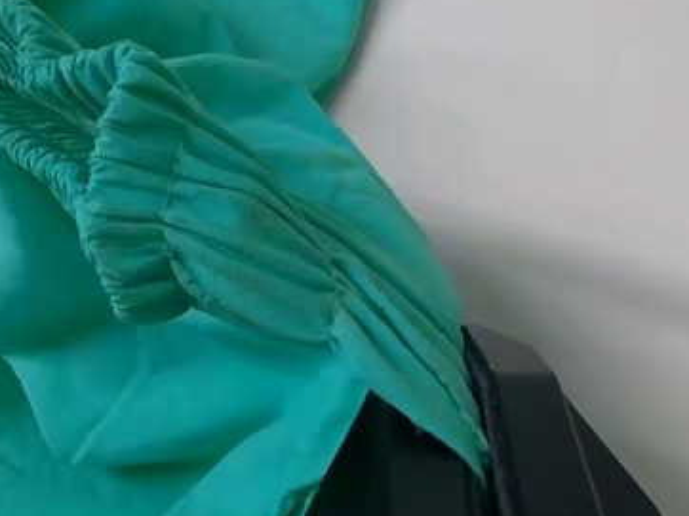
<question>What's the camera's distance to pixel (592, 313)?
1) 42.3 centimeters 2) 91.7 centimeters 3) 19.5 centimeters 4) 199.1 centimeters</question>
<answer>3</answer>
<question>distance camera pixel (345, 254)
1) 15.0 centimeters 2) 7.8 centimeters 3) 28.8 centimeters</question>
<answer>2</answer>
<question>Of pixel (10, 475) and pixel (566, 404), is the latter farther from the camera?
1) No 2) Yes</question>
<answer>1</answer>
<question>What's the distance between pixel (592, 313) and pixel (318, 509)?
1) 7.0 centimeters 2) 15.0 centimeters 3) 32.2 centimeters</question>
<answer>2</answer>
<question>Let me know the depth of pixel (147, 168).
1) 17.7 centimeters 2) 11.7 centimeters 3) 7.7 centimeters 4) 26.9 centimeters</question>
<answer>3</answer>
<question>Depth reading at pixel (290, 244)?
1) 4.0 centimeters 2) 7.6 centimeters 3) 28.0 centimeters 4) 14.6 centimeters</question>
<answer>2</answer>
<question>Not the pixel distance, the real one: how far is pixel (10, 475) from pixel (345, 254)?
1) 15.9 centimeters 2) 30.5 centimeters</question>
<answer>1</answer>
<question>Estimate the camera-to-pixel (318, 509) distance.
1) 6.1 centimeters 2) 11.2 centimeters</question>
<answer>1</answer>
